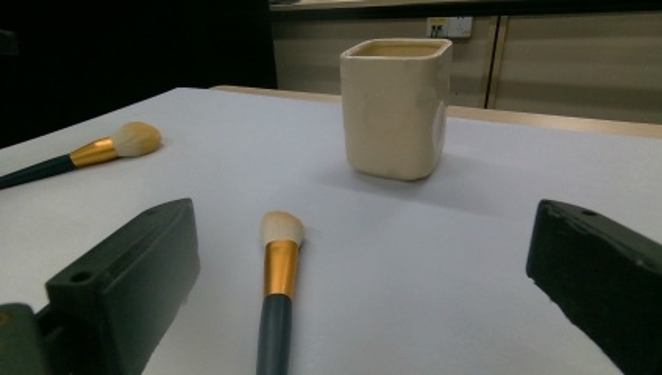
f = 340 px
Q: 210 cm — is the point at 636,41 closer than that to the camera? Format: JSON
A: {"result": true}
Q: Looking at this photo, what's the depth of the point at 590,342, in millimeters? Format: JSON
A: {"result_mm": 166}
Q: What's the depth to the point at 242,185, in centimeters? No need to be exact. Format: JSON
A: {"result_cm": 33}
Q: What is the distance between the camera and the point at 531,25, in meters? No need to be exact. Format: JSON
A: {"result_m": 1.23}
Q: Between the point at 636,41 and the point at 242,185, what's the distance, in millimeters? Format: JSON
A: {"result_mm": 1424}
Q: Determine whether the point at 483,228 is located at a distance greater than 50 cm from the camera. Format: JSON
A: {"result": false}
